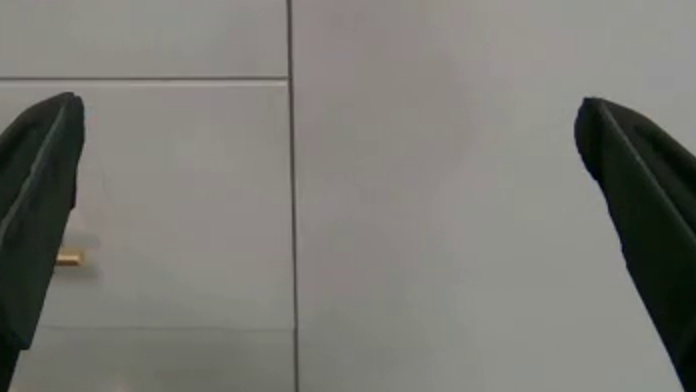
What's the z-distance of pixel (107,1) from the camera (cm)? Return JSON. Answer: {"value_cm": 32.4}
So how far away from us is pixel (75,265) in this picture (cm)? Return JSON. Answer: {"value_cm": 46.2}
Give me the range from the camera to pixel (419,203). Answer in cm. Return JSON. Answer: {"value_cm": 45.2}
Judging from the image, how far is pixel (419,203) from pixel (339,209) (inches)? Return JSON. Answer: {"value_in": 2.1}
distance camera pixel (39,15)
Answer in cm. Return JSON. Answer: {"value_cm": 32.6}
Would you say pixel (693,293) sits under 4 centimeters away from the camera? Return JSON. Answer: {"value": false}
